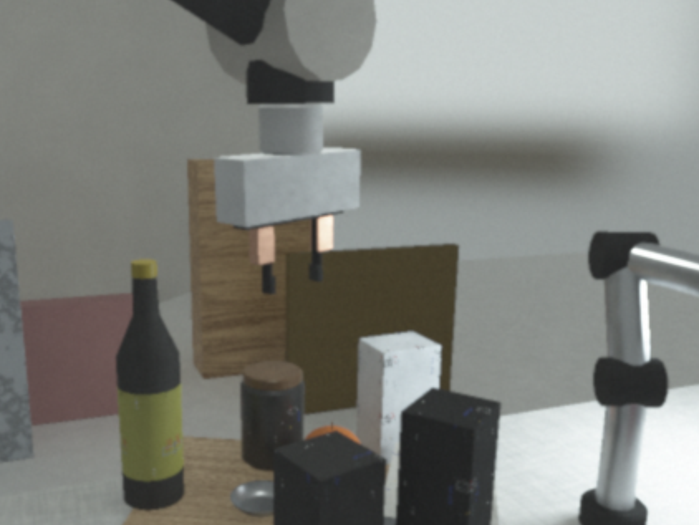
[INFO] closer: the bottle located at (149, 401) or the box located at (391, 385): the bottle
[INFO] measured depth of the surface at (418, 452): 626 millimetres
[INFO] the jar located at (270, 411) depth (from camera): 908 millimetres
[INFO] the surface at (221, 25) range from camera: 578 millimetres
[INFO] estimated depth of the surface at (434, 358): 967 millimetres
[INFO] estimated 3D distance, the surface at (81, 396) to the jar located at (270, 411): 2066 millimetres
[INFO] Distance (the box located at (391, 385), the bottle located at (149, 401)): 324 millimetres
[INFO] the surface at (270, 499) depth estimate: 853 millimetres
